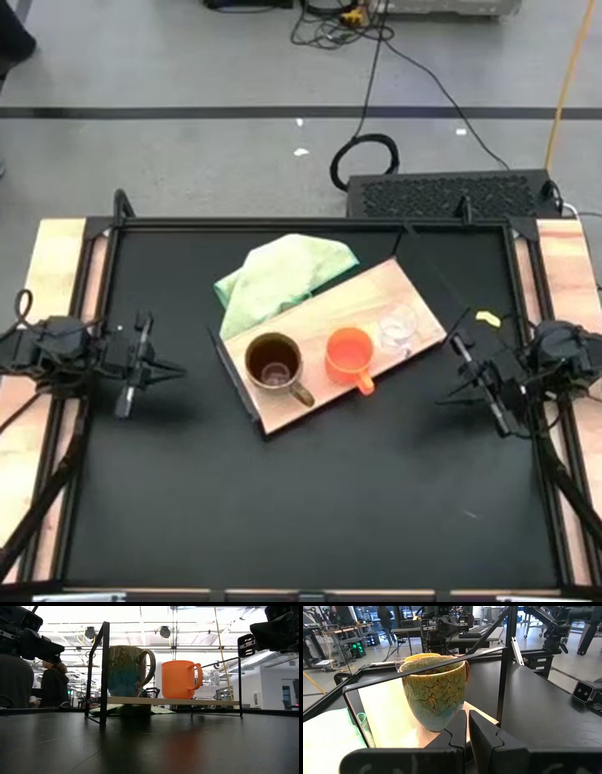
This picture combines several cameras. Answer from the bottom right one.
> Give me the depth of the spot at pixel (559, 722).
approximately 33cm
> What's the z-distance of the spot at pixel (317, 695) from the camera?
approximately 245cm
> From the viewpoint of this shot, is the mug seen at (434, 690) under 10cm away?
no
